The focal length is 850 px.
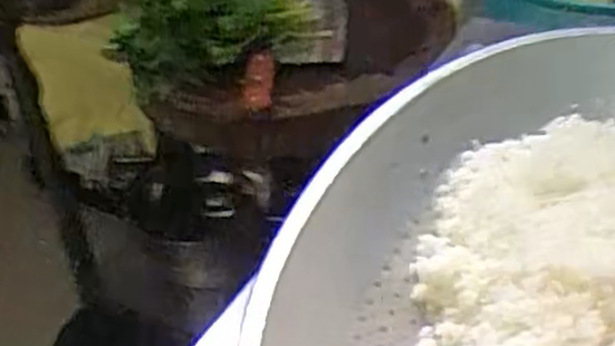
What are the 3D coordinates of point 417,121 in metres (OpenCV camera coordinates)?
(0.082, -0.039, 0.634)

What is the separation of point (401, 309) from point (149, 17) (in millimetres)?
498

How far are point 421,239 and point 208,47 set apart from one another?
16.18 inches

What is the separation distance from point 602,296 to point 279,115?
446mm

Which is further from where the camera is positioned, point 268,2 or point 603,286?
point 268,2

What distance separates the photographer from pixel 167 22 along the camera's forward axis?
3.046 feet

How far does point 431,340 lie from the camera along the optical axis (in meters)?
0.55

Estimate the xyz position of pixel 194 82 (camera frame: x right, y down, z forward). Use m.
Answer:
(-0.122, -0.098, 0.920)

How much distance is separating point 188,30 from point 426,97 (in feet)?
1.23

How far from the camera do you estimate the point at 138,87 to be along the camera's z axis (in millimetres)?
949

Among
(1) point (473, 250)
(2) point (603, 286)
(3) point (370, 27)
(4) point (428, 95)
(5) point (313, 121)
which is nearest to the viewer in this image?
(2) point (603, 286)

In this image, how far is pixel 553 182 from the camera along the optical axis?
581 mm

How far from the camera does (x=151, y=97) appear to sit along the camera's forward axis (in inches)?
37.25

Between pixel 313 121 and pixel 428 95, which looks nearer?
pixel 428 95

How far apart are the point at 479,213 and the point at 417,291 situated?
0.07 metres

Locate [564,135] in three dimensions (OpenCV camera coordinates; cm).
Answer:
(20.2, -2.9, 66.9)

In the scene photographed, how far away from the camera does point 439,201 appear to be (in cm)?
61.9

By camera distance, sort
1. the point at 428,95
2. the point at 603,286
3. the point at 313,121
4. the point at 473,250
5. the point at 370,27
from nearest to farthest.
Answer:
the point at 603,286
the point at 473,250
the point at 428,95
the point at 313,121
the point at 370,27

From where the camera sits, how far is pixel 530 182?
1.941 feet

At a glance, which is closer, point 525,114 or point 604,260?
point 604,260

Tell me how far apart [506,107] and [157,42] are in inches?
16.66

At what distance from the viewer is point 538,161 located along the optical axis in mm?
622

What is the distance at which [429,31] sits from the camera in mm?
1086
